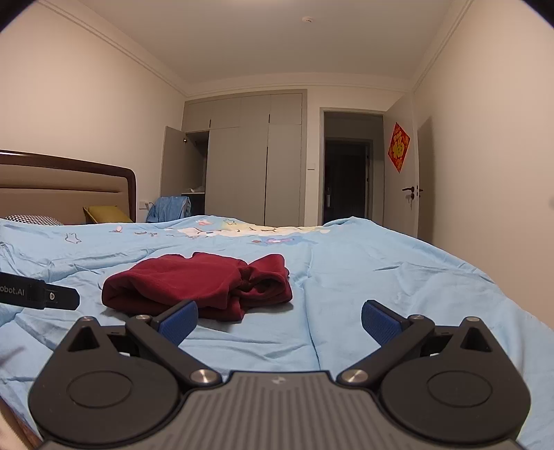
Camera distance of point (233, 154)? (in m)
3.22 m
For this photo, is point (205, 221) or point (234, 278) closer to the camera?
point (234, 278)
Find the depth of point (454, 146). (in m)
1.86 m
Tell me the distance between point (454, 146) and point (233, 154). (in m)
2.62 m
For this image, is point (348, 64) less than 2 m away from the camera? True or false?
false
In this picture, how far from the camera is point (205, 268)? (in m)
0.39 m
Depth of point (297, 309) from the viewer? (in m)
0.35 m
